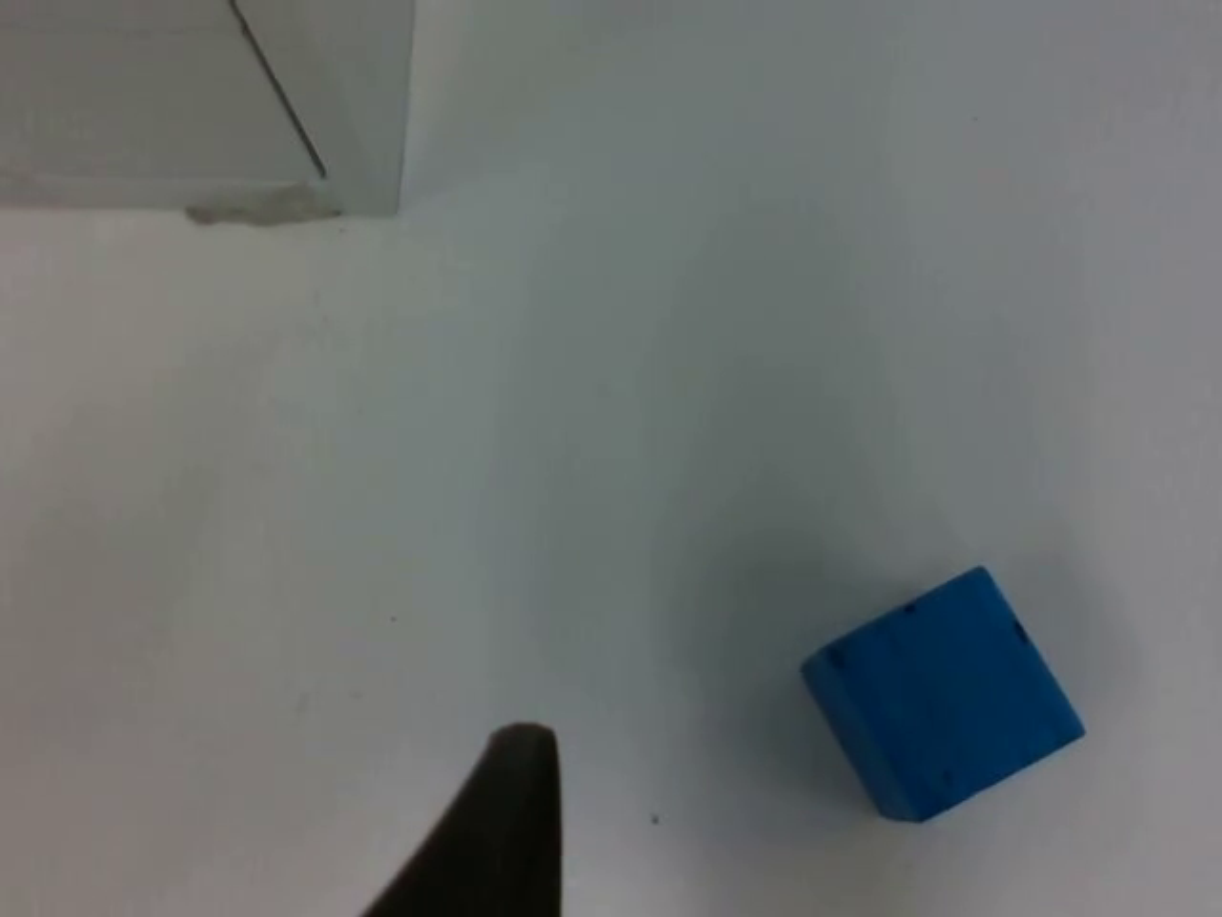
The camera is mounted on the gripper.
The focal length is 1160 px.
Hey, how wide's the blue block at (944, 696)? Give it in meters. 0.062 meters
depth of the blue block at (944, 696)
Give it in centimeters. 30.2 centimeters
